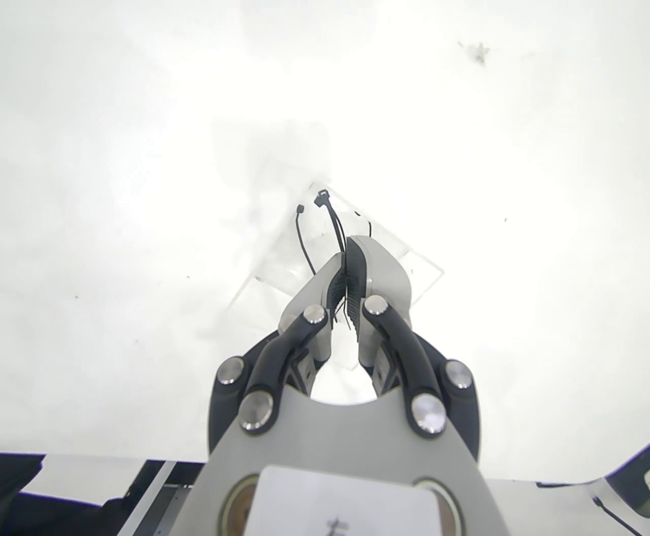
A string stretched from the point at (522,468) to the point at (128,54) would measure 57.2 centimetres.
The camera's distance to the point at (352,492) comes out to 4.4 centimetres.
Between the point at (109,125) and the point at (225,424), the nearer to the camera turns out to be the point at (225,424).
